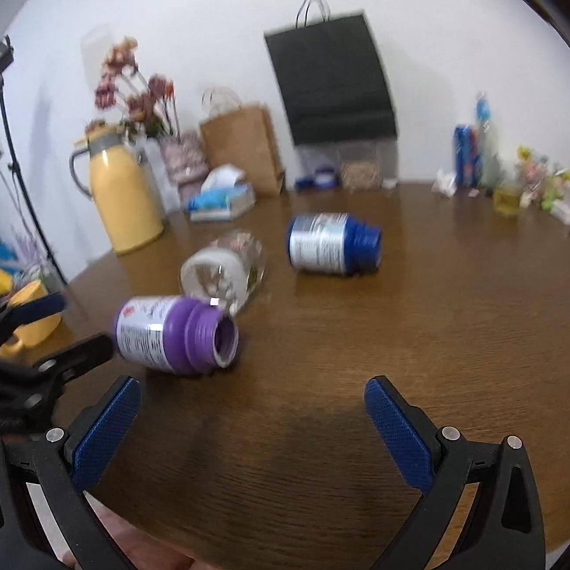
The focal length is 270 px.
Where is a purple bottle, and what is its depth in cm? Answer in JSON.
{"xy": [180, 335], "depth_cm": 18.3}
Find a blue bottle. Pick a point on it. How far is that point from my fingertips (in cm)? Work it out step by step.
Where the fingertips would meet: at (255, 371), depth ~ 12.9 cm
Blue bottle: at (338, 244), depth ~ 25.3 cm
Ahead = object depth - fingertip depth = 25.3 - 12.9 = 12.4 cm
Right of the fingertips ~ 8.3 cm
Down from the fingertips ~ -8.9 cm
Distance = sqrt(ahead**2 + right**2 + down**2) = sqrt(12.4**2 + 8.3**2 + (-8.9)**2) = 17.4 cm
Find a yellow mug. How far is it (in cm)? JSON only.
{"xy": [29, 335], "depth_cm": 32.0}
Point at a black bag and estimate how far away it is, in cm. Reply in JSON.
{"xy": [328, 72], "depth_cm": 41.6}
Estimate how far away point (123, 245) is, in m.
0.580
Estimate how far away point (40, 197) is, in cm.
115.8
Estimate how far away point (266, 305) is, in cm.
27.8
